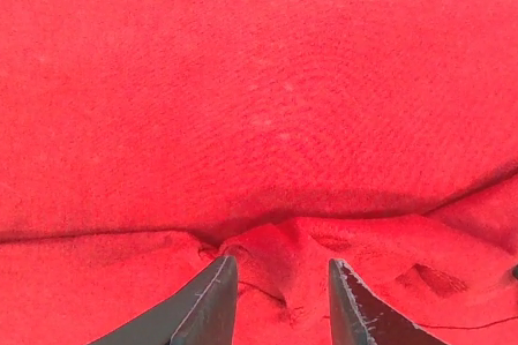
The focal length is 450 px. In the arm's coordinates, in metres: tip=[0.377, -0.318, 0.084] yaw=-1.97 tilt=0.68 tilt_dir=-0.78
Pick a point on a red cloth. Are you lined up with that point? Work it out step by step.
Red cloth: pixel (392, 94)
Spot straight below the gripper: (246, 214)
Offset right in the picture ≈ 0.073 m
Offset up in the picture ≈ 0.056 m
Picture right, in the arm's axes = (cos(yaw), sin(yaw)) = (cos(-1.97), sin(-1.97)) = (-0.389, -0.921)
Picture up, in the arm's axes = (-sin(yaw), cos(yaw)) = (0.921, -0.389)
Move = offset right · picture right + offset up · picture up = 0.073 · (-0.389, -0.921) + 0.056 · (0.921, -0.389) = (0.023, -0.089) m
Goal = tip + move = (0.377, -0.318) + (0.023, -0.089) = (0.400, -0.407) m
Length of the move = √(0.023² + (-0.089)²) = 0.092 m
Lined up (within 0.02 m)? 0.092 ≥ 0.02, so no
